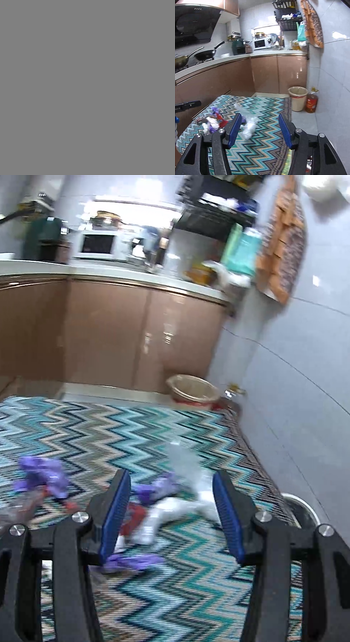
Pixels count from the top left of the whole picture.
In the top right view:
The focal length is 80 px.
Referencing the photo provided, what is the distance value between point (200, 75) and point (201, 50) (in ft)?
2.62

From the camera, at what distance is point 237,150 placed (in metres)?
0.23

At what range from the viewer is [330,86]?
21.76 inches

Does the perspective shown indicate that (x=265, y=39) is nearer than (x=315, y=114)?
No

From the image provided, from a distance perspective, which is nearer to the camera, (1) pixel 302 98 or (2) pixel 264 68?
(1) pixel 302 98

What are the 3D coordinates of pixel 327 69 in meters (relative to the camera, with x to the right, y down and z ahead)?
(0.641, -0.189, 0.621)

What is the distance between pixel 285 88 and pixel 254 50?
116.6 cm

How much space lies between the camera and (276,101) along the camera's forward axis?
514mm

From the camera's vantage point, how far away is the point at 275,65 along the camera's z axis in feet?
4.12

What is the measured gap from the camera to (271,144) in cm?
25.1

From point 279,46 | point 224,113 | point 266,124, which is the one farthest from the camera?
point 279,46

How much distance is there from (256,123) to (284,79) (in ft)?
3.44

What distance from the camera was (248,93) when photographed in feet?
4.39

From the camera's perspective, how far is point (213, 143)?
0.162 ft

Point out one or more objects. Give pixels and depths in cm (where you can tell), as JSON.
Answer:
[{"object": "oil bottle", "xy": [311, 101], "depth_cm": 93.2}, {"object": "grey tiled wall", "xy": [342, 80]}, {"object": "zigzag cloth", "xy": [261, 106], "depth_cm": 49.3}, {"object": "beige waste basket", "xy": [297, 98], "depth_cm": 96.2}]

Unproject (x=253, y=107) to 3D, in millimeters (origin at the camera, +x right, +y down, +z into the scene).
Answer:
(-58, 121, 492)

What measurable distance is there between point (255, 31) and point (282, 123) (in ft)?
7.09

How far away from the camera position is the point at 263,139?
279 millimetres
